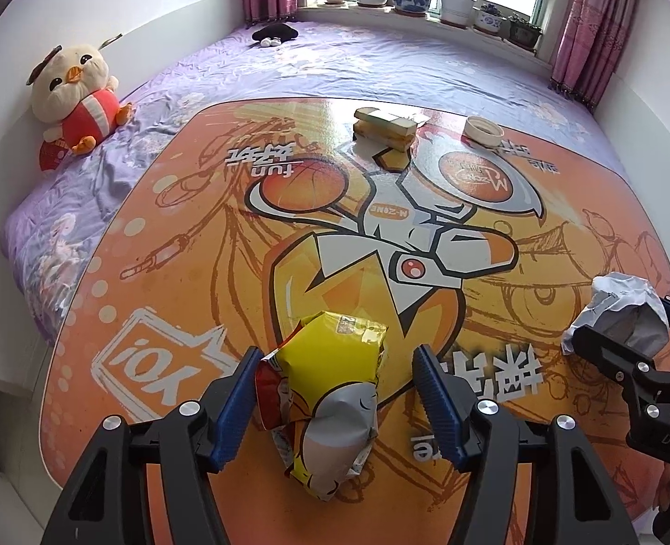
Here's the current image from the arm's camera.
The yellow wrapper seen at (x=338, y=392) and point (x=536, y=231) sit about 0.174 meters from each other.
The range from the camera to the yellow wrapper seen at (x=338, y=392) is 0.091 meters.
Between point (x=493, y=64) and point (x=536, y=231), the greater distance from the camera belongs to point (x=493, y=64).
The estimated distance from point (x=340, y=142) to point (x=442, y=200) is 0.094 meters.
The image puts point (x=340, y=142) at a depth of 0.211 meters.
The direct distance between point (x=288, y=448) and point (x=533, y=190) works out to 0.248 meters.
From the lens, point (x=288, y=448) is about 0.098 meters away.
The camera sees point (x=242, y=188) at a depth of 0.184 meters.
